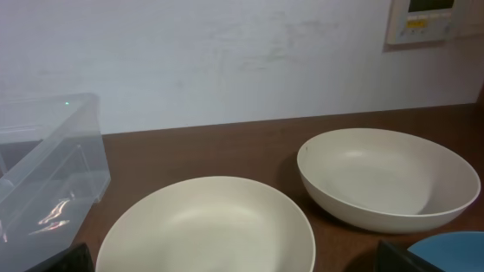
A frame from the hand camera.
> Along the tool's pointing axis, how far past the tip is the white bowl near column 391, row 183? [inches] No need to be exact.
11 in
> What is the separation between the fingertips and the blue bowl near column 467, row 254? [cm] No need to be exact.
26 cm
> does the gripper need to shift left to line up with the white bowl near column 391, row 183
no
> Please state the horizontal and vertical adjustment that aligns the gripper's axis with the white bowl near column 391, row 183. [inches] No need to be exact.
right 9 in; down 5 in
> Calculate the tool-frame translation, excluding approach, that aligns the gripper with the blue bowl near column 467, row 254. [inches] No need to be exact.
right 8 in; down 4 in
